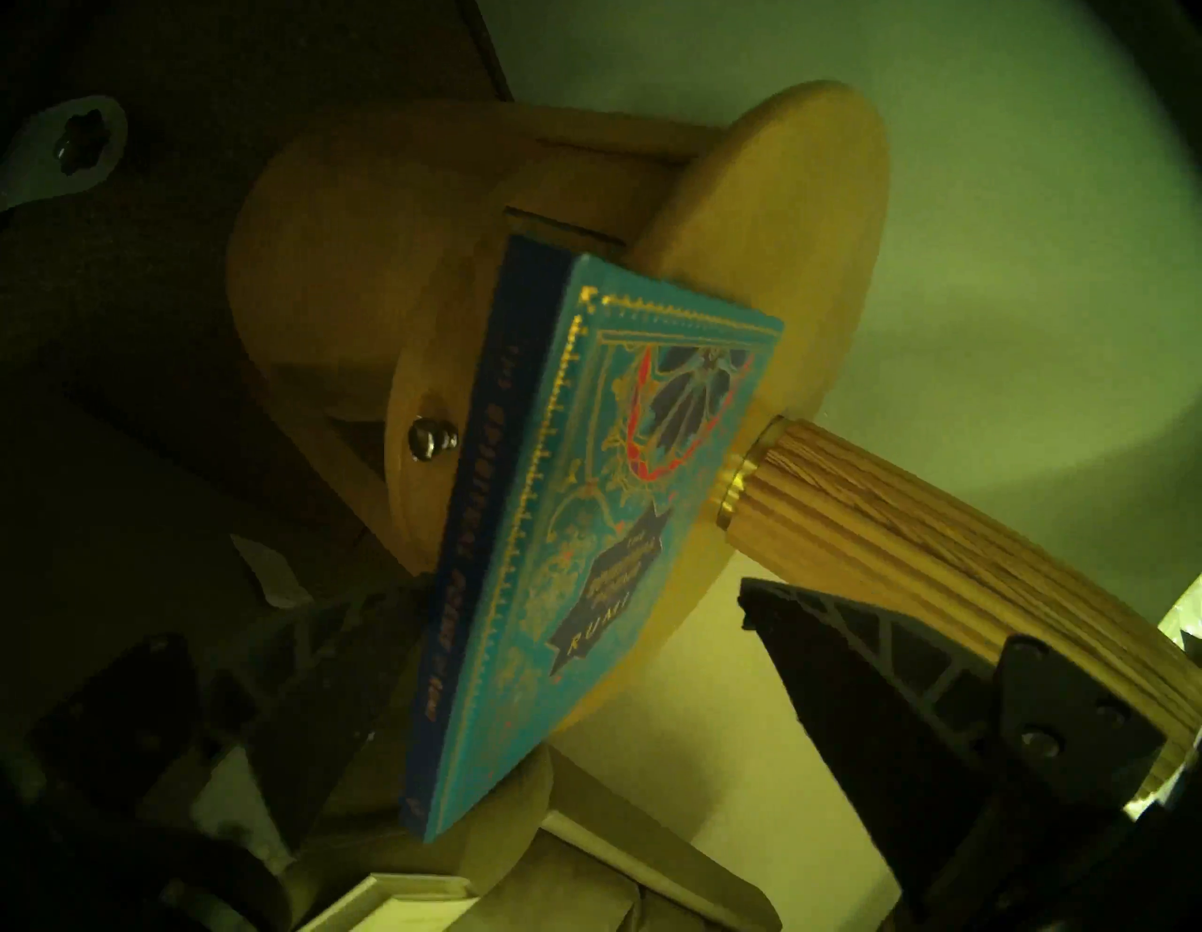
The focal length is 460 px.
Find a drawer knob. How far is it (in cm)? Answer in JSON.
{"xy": [426, 438], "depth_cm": 19.1}
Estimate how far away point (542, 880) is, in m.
0.469
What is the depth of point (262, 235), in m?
0.430
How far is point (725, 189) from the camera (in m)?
0.141
